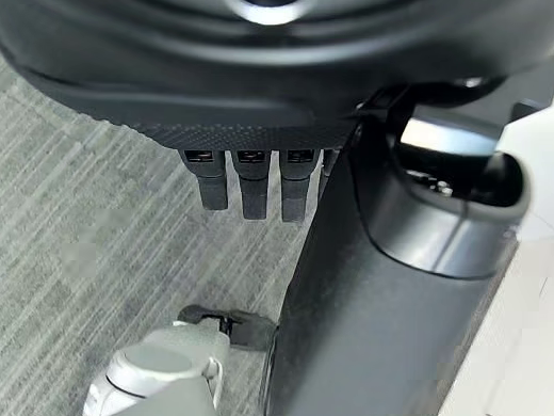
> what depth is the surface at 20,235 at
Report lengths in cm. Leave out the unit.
52.7
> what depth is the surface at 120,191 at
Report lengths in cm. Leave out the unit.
55.9
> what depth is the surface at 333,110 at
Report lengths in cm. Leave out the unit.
6.2
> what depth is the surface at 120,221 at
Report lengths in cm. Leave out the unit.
55.5
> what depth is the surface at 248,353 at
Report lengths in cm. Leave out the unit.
58.2
